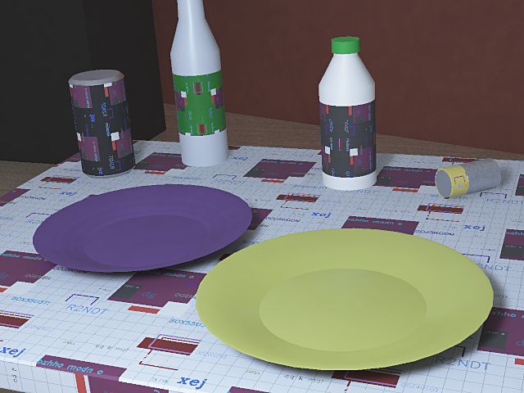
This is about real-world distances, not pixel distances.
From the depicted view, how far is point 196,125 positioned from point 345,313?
41.9 centimetres

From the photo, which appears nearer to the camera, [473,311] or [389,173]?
[473,311]

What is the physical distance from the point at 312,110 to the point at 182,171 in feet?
10.369

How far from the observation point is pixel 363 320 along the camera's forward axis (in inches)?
24.68

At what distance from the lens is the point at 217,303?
64.4cm

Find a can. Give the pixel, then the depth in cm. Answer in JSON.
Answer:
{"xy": [102, 123], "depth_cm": 96.1}

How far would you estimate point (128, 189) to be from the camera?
2.909 ft

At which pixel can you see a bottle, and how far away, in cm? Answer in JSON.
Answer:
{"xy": [347, 119], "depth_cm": 86.8}

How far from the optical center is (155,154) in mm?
1066

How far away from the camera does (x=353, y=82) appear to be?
33.79 inches

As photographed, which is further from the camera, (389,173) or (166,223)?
(389,173)

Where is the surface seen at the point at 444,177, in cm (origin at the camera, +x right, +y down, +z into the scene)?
(19.1, -2.0, 84.7)

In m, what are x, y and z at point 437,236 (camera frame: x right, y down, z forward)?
(0.167, 0.038, 0.771)

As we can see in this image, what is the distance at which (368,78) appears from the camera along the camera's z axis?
2.854 ft

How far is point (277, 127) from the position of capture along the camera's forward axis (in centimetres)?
413.5

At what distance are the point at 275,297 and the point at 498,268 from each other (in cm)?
19.6

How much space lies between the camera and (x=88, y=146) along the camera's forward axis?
0.974 metres

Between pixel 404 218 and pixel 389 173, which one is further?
pixel 389 173

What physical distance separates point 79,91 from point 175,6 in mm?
3618
